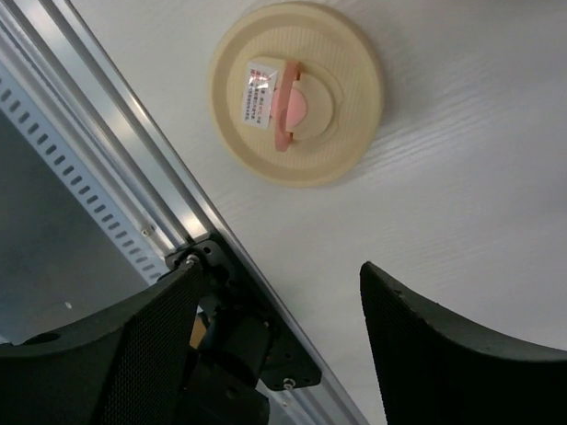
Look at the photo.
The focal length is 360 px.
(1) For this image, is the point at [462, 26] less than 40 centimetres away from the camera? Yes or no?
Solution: Yes.
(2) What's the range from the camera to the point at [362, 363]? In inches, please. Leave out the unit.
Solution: 14.1
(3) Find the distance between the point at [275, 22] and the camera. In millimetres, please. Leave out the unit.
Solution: 211
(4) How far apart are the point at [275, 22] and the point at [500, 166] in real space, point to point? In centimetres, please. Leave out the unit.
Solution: 16.6
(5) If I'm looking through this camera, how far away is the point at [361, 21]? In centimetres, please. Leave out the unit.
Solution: 21.1
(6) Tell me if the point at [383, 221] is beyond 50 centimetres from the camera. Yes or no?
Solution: No.
